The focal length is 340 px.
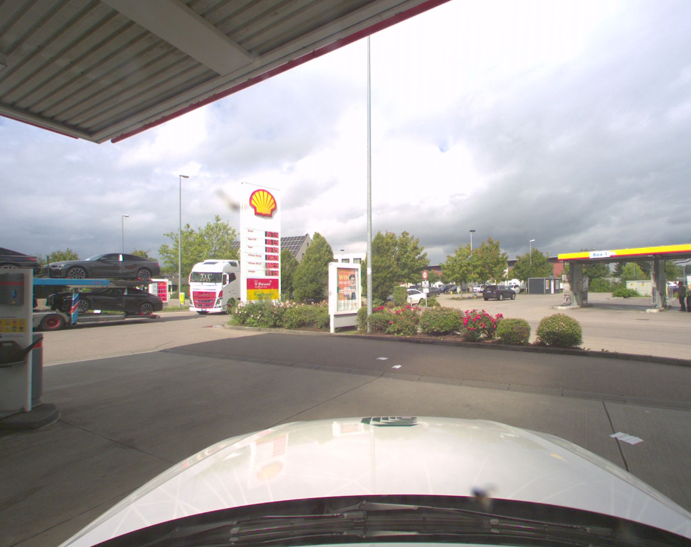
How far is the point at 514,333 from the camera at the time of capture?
325 inches

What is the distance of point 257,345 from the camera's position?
1040 centimetres

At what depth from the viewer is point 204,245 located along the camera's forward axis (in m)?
63.4

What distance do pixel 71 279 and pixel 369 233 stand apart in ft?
46.5

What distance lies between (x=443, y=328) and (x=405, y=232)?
79.0 ft

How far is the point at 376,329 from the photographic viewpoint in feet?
38.4

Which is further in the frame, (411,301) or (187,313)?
(187,313)

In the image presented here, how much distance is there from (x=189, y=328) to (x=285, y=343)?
860 cm

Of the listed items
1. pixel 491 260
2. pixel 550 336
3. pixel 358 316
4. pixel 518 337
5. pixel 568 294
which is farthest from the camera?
pixel 491 260

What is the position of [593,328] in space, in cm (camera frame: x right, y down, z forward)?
(983, 213, 1239)

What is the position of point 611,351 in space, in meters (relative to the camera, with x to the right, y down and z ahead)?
(6.96, 2.00, 8.09)

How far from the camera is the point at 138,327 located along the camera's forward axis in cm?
1801

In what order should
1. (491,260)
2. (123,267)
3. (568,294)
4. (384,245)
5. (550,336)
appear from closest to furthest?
(550,336)
(123,267)
(568,294)
(384,245)
(491,260)

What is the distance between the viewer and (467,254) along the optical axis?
122ft

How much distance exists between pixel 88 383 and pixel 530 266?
5276 centimetres

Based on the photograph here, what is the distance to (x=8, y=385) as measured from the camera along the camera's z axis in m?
4.71

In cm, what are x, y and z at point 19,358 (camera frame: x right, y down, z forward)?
(-389, 101, 457)

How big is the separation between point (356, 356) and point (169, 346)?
6.44m

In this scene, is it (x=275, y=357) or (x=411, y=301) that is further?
(x=411, y=301)

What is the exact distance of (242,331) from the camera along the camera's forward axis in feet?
48.1

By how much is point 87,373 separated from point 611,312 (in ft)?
77.1

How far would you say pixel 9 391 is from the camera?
4.68 meters

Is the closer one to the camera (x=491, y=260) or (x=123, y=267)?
(x=123, y=267)
